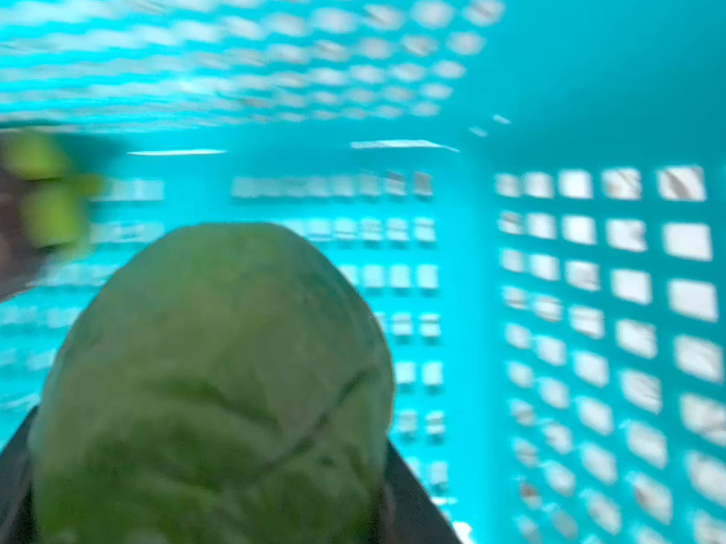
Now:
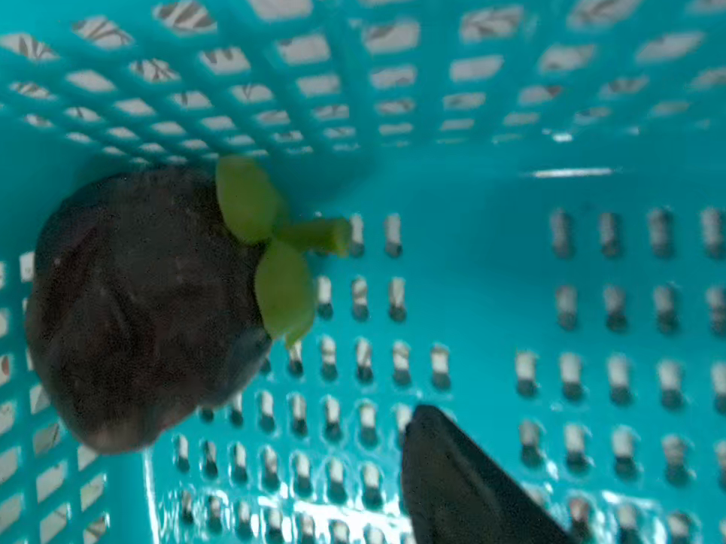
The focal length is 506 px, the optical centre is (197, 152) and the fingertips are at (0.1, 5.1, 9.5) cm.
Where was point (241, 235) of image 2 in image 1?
[24, 173]
